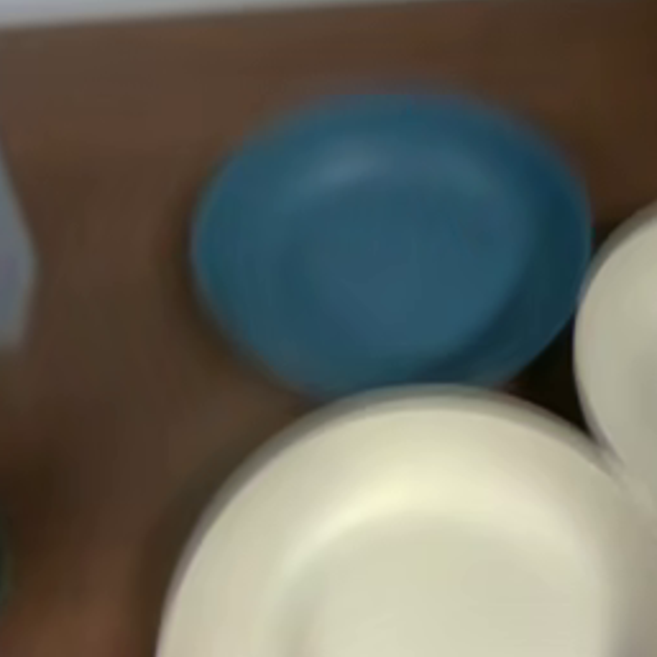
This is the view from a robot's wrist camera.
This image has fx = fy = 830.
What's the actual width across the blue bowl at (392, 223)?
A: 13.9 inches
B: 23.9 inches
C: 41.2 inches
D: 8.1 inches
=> D
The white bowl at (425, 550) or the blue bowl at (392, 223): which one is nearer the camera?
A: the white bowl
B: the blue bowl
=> A
